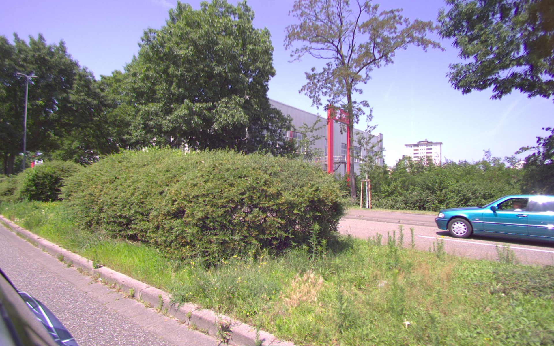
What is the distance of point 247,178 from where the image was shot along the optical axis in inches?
173

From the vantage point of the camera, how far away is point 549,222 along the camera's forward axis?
764cm

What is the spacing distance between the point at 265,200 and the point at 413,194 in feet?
71.3

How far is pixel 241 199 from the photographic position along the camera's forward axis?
13.5 feet

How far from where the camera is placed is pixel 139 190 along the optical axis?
5527mm

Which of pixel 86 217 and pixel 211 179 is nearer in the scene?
pixel 211 179

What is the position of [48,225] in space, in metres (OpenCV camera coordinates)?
(-6.11, 1.40, 7.83)

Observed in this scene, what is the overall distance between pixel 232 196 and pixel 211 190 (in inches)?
13.0

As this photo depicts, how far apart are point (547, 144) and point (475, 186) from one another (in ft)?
16.2

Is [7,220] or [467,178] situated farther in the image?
[467,178]

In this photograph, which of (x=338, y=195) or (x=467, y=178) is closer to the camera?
(x=338, y=195)

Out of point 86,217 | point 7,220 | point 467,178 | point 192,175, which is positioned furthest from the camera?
point 467,178

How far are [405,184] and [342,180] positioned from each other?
25.2 metres

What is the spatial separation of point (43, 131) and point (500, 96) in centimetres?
3829

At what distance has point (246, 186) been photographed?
165 inches

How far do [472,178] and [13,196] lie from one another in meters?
29.6

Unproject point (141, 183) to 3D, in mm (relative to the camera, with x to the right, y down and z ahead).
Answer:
(-2526, 211, 5535)

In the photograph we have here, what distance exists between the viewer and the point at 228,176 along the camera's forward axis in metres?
4.40

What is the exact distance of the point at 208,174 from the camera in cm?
459

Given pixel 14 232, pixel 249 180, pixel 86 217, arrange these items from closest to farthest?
pixel 249 180
pixel 86 217
pixel 14 232

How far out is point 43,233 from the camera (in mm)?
7264

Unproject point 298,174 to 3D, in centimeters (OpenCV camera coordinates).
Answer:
(41, 5, 453)

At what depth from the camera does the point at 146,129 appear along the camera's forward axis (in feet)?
79.4
